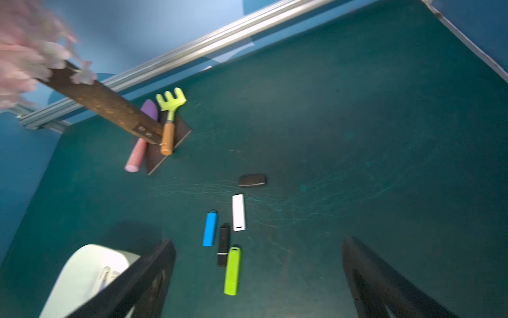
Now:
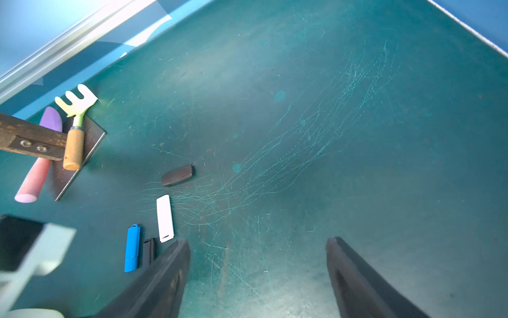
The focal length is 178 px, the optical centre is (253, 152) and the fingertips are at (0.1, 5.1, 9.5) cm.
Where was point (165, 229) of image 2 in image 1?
[238, 221]
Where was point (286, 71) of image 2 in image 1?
[356, 116]
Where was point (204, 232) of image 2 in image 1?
[270, 232]
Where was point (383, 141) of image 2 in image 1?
[443, 199]
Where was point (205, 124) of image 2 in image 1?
[278, 144]
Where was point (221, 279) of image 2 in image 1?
[282, 273]
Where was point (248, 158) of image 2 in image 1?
[314, 181]
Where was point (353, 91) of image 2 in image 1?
[419, 148]
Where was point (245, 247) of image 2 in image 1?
[305, 254]
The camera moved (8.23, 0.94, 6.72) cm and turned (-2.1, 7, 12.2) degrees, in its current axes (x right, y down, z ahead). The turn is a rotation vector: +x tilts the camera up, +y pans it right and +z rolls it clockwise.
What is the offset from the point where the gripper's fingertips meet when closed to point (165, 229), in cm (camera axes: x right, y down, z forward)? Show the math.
In image 1: (238, 221)
Lens distortion: small
Corrected for the turn = (238, 221) rotated by (2.1, -7, -12.2) degrees = (231, 218)
Shift in x = 231 - 165 = 66 px
Pixels from centre = 231 - 253 = -22 px
Depth = (focal length * move right - pixels from centre * move ahead) / shift = (178 * 8.23 - (-22) * 6.72) / 66 = (1464.94 - (-147.84)) / 66 = 1612.78 / 66 = 24.4 cm
Right of the camera ~ -12.1 cm
Down from the camera ~ 9.9 cm
Offset = (right, down, depth) - fingertips = (-12.1, 9.9, 24.4) - (0.1, 5.1, 9.5) = (-12.2, 4.8, 14.9) cm
If I closed now, would that point be between the fingertips? no
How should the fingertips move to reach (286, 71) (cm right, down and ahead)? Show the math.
In image 1: (356, 116)
Lens distortion: small
Corrected for the turn = (356, 116) rotated by (2.1, -7, -12.2) degrees = (320, 94)
Shift in x = 320 - 286 = 34 px
Pixels from centre = 320 - 253 = 67 px
Depth = (focal length * move right - pixels from centre * move ahead) / shift = (178 * 8.23 - 67 * 6.72) / 34 = (1464.94 - 450.24) / 34 = 1014.7 / 34 = 29.8 cm
Right of the camera ~ 5.5 cm
Down from the camera ~ -12.5 cm
Offset = (right, down, depth) - fingertips = (5.5, -12.5, 29.8) - (0.1, 5.1, 9.5) = (5.4, -17.6, 20.3) cm
If I closed now, would that point be between the fingertips? no
